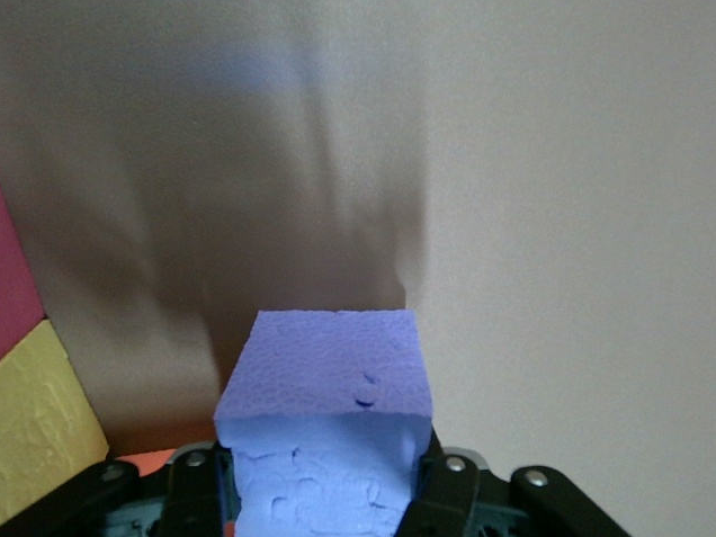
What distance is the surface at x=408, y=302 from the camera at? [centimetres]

Somewhere near 17.2 centimetres.

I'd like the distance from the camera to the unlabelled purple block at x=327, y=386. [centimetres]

Approximately 12.1 centimetres.

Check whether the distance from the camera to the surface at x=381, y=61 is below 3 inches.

Nope.

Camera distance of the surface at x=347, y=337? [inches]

Approximately 5.7 inches.

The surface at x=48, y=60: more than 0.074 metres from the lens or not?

Yep.

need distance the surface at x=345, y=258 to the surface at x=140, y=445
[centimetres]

Roughly 11.7 centimetres.

